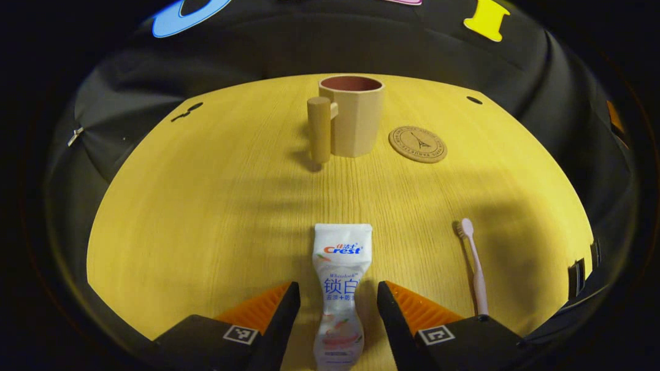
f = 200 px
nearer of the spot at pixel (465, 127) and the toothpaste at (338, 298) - The toothpaste at (338, 298).
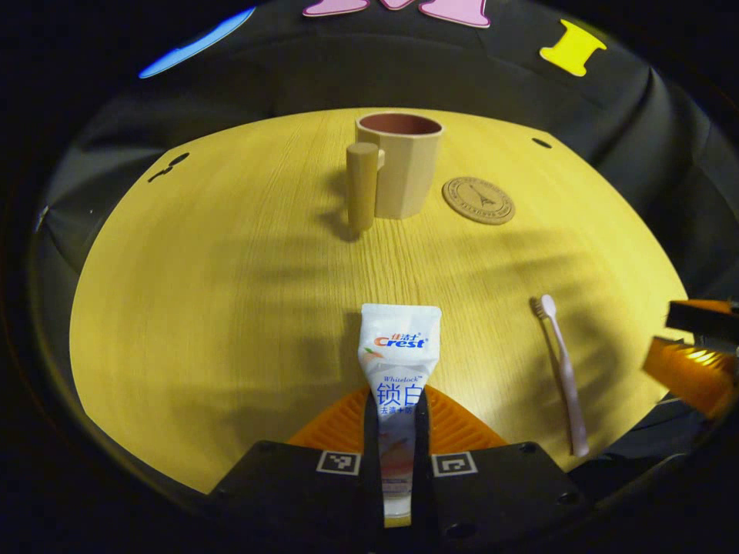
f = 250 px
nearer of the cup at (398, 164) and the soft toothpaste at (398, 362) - The soft toothpaste.
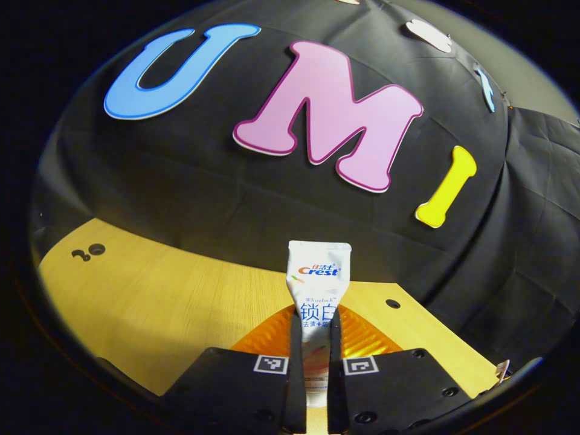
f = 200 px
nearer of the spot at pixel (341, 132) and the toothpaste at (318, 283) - The toothpaste at (318, 283).
